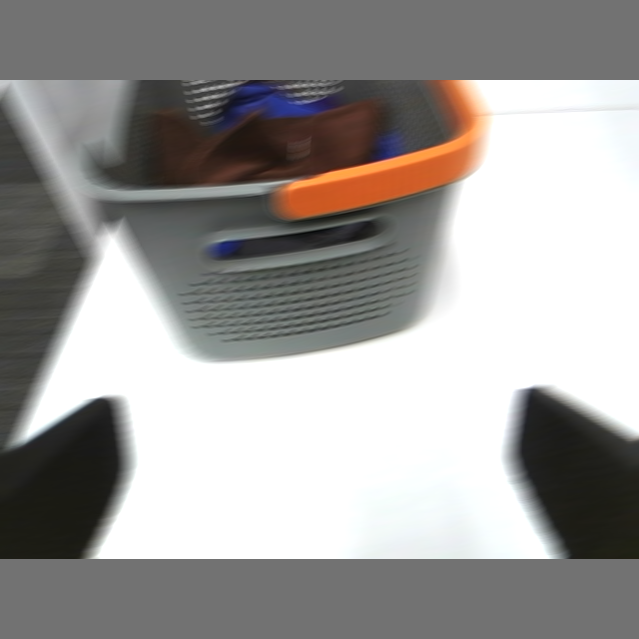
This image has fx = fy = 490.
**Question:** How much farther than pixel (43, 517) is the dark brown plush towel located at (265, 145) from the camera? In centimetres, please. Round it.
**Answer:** 39 cm

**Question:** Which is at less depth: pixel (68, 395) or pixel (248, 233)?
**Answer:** pixel (248, 233)

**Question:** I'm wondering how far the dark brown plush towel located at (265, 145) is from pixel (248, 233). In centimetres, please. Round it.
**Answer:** 20 cm

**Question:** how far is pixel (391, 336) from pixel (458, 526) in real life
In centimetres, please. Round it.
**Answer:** 16 cm

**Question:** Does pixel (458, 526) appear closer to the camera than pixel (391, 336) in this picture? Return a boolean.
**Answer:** true

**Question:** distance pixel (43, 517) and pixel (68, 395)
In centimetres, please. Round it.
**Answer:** 37 cm

